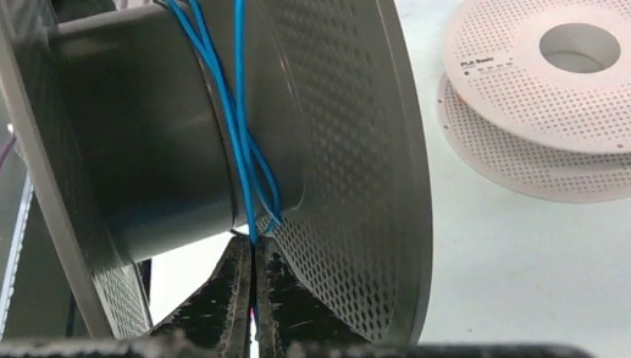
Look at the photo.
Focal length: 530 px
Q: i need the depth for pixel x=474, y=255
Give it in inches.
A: 16.0 in
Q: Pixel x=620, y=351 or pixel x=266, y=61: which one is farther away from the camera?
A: pixel x=620, y=351
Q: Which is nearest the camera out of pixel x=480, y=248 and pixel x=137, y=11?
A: pixel x=137, y=11
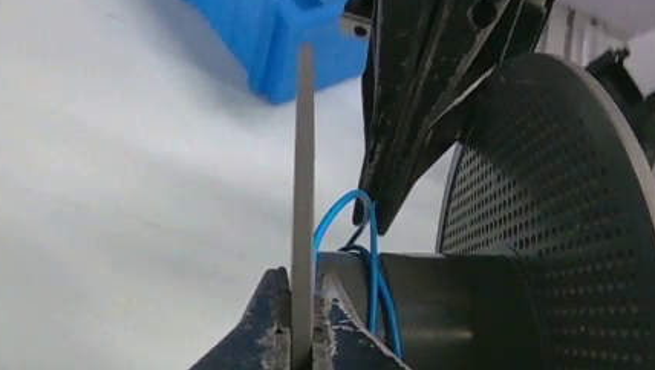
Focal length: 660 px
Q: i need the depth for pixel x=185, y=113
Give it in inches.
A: 22.1 in
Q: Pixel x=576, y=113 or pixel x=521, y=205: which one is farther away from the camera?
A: pixel x=521, y=205
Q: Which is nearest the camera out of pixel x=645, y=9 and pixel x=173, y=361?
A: pixel x=173, y=361
